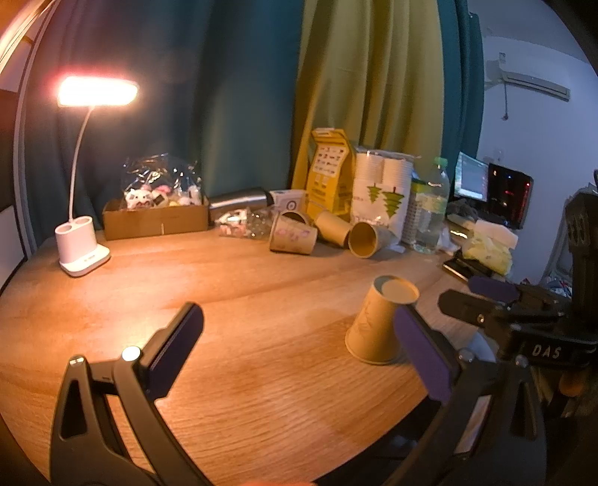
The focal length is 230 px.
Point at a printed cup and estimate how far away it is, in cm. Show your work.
Location: (366, 238)
Edge pixels: (365, 258), (374, 224)
Size in the image = sqrt((374 - 365)**2 + (258 - 224)**2) = 35 px
Actual size ~ 7.3 cm
Distance = focal length * actual size / size in the image = 230 * 7.3 / 35 = 48.0 cm
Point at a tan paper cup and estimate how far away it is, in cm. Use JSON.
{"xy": [370, 340], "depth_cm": 21.4}
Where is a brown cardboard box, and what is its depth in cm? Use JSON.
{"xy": [171, 220], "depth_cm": 45.6}
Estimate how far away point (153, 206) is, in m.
0.429
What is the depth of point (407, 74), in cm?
66.3
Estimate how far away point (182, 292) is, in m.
0.293
